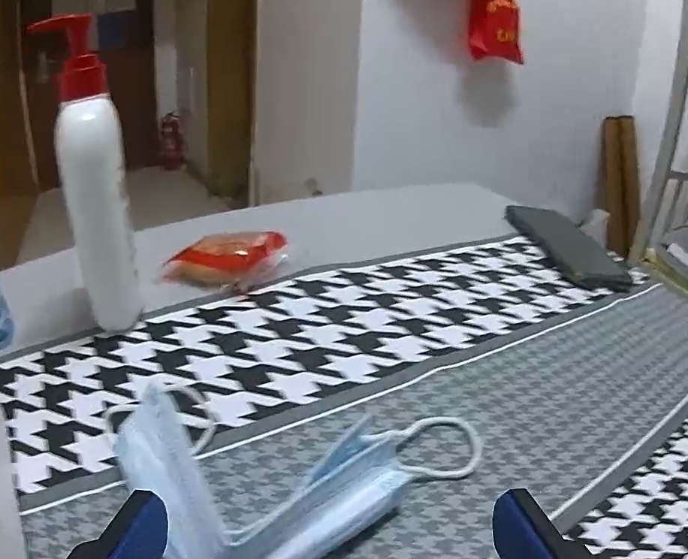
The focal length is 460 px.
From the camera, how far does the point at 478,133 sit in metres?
1.552

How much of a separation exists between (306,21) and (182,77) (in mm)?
2069

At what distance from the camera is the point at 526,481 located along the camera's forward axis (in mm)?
188

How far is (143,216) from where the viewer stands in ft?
8.367

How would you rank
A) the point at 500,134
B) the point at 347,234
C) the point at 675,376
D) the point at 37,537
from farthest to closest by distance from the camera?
the point at 500,134 → the point at 347,234 → the point at 675,376 → the point at 37,537

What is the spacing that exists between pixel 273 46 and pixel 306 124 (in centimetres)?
43.5

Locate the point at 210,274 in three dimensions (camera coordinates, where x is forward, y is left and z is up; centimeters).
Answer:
(31.7, 9.3, 0.5)

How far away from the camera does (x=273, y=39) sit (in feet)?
5.512

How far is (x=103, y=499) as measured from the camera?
164mm

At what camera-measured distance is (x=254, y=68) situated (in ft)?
6.227

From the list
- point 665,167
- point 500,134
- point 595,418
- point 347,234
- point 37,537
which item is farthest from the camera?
point 500,134

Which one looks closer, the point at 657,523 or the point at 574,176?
the point at 657,523

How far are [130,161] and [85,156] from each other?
3688 mm

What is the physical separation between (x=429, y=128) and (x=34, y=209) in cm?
278.5

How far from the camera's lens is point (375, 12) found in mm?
1176

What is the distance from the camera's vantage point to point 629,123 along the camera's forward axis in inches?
75.18

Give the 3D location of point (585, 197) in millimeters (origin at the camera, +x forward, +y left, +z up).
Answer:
(2060, -1186, 449)

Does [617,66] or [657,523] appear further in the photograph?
[617,66]

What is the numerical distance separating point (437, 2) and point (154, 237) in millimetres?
1268

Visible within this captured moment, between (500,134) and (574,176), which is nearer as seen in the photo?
(500,134)

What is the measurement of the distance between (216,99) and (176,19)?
1.192 meters

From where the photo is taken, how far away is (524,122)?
163.7 cm

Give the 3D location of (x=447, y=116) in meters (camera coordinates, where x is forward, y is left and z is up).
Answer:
(1.456, -0.340, 0.551)
